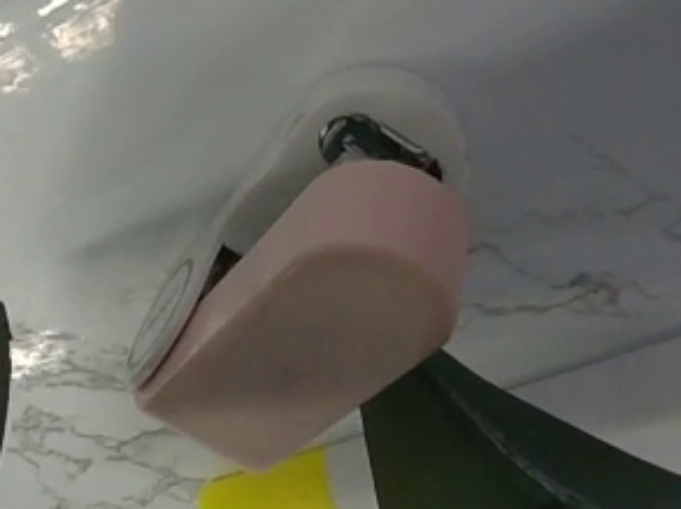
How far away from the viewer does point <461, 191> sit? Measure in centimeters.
14.7 cm
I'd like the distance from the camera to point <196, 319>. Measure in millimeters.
136 mm
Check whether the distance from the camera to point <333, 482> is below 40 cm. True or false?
True
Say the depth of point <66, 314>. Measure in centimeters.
16.7 cm
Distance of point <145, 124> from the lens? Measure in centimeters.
14.2 cm
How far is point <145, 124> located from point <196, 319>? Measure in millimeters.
33 mm
